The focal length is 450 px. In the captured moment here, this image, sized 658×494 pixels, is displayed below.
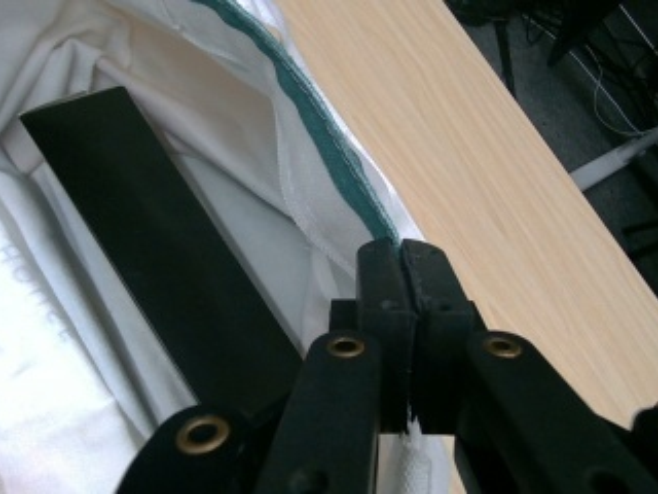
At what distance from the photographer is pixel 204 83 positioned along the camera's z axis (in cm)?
26.0

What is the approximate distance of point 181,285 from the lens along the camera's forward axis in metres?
0.204

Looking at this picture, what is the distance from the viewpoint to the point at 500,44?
4.872ft

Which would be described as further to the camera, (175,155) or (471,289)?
(471,289)

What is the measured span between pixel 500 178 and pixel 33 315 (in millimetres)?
338

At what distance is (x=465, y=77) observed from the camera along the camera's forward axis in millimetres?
408

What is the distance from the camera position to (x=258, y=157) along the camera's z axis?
0.892 feet

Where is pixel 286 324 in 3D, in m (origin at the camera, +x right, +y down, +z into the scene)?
(-0.025, 0.046, 0.269)

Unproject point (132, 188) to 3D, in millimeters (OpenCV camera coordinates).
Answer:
(-91, -27, 213)

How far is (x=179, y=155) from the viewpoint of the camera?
0.284m

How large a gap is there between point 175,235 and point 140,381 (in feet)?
0.262

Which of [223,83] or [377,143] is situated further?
[377,143]

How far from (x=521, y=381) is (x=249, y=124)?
0.776 feet

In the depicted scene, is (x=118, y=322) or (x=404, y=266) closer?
(x=404, y=266)

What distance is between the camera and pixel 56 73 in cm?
24.4

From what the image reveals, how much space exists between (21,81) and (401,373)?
257mm

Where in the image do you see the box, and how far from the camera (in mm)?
[159, 258], 205 mm

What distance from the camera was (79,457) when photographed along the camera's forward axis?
19.6 centimetres
